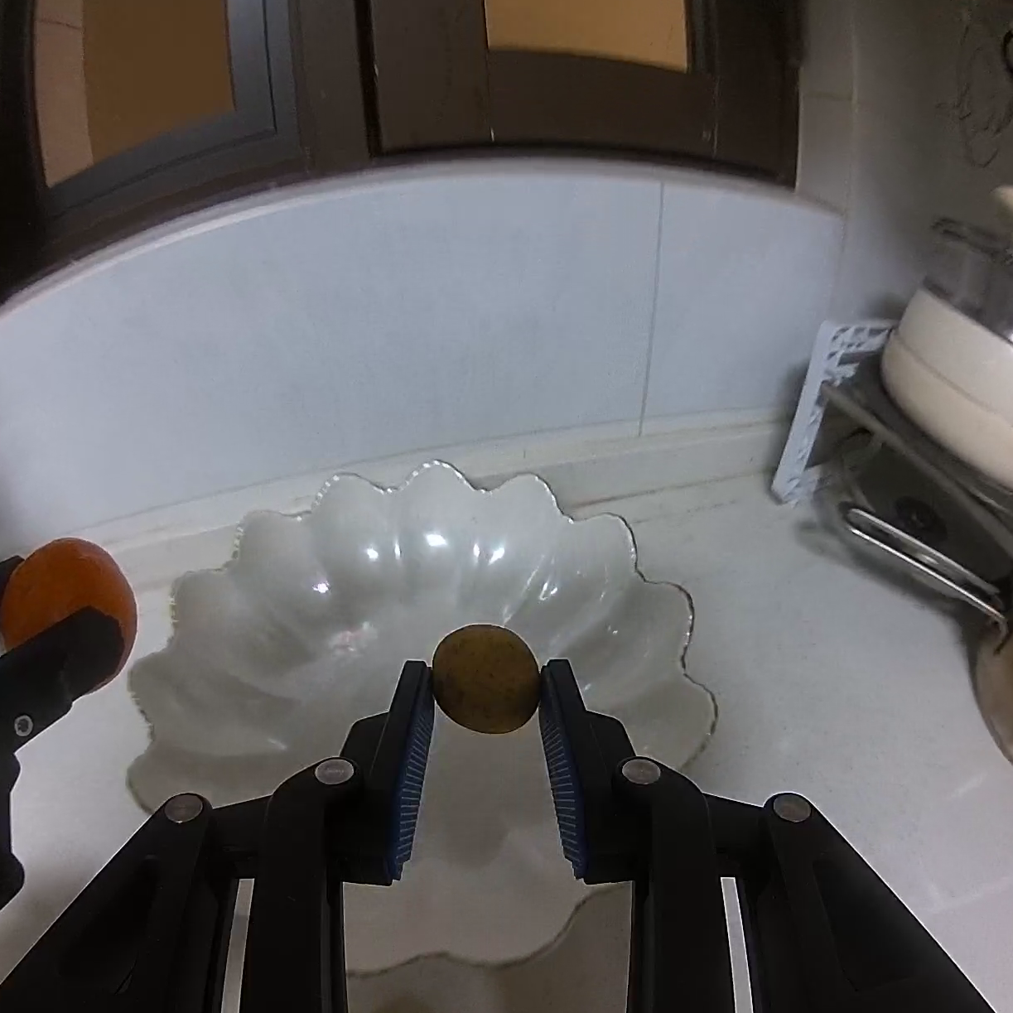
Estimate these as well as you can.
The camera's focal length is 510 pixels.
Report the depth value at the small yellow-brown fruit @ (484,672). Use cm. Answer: approx. 10.4 centimetres
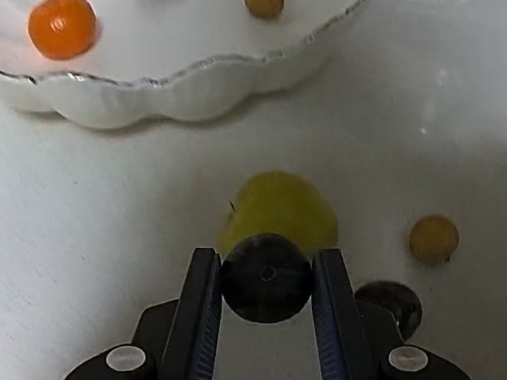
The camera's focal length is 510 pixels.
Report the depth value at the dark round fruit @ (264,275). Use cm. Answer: approx. 11.4 centimetres
